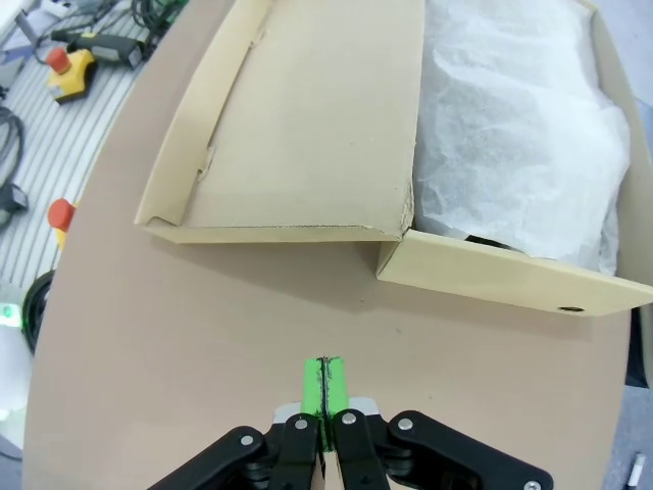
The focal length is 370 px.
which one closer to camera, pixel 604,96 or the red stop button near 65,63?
Pixel 604,96

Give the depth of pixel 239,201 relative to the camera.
Approx. 0.283 meters

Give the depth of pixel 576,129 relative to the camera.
Approx. 0.215 meters

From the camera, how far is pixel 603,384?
Approx. 0.278 meters

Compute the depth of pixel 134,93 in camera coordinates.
Approx. 0.368 meters

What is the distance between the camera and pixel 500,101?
Approx. 0.222 meters

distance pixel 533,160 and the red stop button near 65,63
Approx. 0.705 meters

